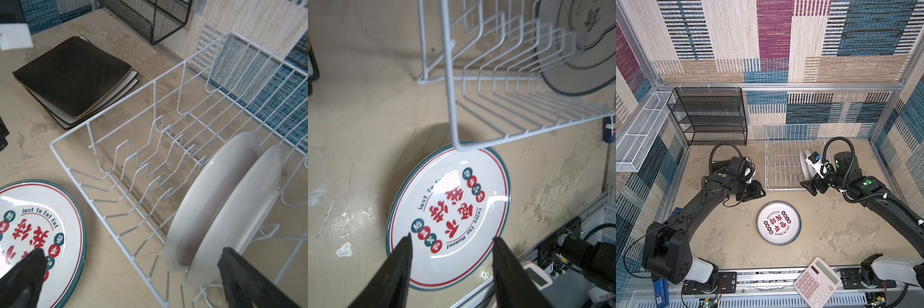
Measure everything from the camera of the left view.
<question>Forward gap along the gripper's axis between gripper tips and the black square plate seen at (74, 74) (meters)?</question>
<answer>0.398 meters</answer>
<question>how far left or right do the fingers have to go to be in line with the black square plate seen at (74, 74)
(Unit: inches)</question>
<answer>left 5.2 inches</answer>
